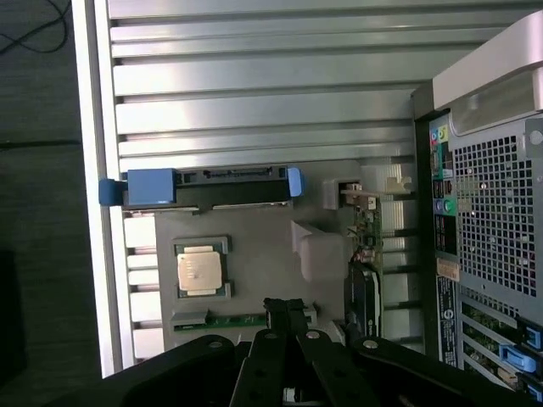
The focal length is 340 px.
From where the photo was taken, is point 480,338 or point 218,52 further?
point 218,52

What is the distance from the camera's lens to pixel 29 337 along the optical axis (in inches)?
47.28

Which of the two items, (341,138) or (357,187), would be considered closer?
(357,187)

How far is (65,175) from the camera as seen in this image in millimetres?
1190

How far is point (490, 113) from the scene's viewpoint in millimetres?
254

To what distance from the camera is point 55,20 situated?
1189 millimetres

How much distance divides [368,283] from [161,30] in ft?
1.071

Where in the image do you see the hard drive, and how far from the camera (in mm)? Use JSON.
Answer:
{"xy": [208, 181], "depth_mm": 199}

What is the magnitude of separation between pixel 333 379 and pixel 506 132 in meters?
0.238

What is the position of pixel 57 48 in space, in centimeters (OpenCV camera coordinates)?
(-76.9, -57.2, 118.9)

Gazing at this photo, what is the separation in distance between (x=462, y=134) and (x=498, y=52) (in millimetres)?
80

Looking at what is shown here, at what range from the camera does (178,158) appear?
353mm

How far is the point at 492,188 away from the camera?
0.838ft

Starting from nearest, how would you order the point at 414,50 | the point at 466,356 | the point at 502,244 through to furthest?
1. the point at 502,244
2. the point at 466,356
3. the point at 414,50

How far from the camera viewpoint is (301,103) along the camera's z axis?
13.96 inches

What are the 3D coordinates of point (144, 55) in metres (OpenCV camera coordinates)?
(-0.133, -0.160, 0.350)

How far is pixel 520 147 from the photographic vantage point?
0.224 m

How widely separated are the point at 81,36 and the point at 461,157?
1.287ft
